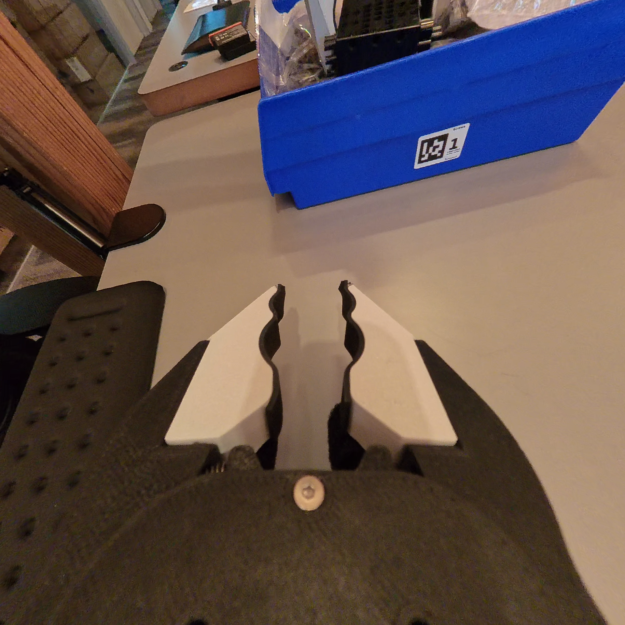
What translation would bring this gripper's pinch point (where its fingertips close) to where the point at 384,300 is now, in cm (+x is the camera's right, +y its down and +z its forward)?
(5.6, 0.6, 5.1)

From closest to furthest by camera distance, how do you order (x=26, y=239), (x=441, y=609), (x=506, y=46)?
(x=441, y=609) < (x=506, y=46) < (x=26, y=239)

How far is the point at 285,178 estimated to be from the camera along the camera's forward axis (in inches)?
9.11

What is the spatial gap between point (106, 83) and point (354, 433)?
159.88 inches

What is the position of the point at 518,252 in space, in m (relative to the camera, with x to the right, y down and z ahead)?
(0.157, -0.046, 0.200)

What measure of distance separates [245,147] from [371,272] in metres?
0.260

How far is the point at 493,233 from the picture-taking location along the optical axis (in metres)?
0.212

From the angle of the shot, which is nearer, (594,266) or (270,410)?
(270,410)

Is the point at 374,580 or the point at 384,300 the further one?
the point at 384,300

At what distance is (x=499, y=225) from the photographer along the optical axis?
0.703ft

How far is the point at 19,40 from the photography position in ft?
1.243

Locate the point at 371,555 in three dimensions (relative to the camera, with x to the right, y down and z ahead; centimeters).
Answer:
(1.0, 3.9, 4.2)

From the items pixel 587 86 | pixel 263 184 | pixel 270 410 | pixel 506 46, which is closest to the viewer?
pixel 270 410

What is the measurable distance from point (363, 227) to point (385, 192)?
0.048m

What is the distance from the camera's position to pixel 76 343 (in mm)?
216

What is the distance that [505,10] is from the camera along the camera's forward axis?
16.1 centimetres

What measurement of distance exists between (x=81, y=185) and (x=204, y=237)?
1.091 ft

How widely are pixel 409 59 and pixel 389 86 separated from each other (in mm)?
17

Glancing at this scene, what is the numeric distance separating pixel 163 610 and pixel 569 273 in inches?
10.24

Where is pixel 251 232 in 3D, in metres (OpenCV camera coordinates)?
(-0.062, -0.081, 0.267)

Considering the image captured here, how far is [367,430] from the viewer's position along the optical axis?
0.229 ft

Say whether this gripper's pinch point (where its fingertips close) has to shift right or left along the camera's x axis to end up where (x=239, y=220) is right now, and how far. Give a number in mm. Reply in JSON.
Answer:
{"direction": "left", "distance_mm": 79}

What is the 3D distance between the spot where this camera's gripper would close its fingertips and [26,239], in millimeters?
630

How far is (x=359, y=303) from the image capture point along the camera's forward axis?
11.4cm

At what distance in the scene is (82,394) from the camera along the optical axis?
0.192 metres

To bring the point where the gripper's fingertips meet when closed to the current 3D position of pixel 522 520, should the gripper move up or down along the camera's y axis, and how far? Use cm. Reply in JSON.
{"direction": "down", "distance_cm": 5.4}

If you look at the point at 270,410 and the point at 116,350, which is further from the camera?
the point at 116,350
